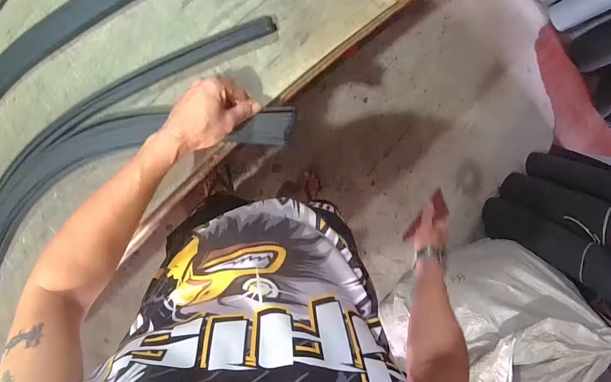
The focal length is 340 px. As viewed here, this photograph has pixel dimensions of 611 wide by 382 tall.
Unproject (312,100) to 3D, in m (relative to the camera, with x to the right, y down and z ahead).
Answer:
(0.031, -0.350, 1.283)

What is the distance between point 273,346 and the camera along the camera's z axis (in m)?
0.219

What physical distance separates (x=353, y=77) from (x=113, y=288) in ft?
4.410

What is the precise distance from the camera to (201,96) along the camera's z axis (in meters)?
0.373

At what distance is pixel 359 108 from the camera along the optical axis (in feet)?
4.319

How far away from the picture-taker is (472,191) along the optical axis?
1.410m

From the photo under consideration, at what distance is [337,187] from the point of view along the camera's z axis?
1.351 metres

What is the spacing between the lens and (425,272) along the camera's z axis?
1.824 feet

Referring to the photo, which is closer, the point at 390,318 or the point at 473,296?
the point at 473,296

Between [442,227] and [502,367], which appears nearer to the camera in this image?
[442,227]

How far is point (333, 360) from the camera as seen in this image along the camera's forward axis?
21.9cm

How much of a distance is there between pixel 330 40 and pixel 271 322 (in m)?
0.404

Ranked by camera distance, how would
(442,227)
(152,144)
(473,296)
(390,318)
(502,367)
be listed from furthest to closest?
(390,318)
(473,296)
(502,367)
(442,227)
(152,144)

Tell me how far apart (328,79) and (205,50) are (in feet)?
2.923

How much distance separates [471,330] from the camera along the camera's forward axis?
3.029 feet

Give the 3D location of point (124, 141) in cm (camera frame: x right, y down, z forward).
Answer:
(-28.5, -8.2, 48.0)

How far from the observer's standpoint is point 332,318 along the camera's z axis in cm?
26.3

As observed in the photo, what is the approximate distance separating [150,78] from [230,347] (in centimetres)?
40.4

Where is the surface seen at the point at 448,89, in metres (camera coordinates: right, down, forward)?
(0.636, -0.444, 1.345)

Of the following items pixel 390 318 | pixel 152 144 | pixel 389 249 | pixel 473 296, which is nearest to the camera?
pixel 152 144

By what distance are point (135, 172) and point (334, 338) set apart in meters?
0.259

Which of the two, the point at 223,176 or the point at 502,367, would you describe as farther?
the point at 223,176

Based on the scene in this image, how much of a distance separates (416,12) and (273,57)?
1126 mm
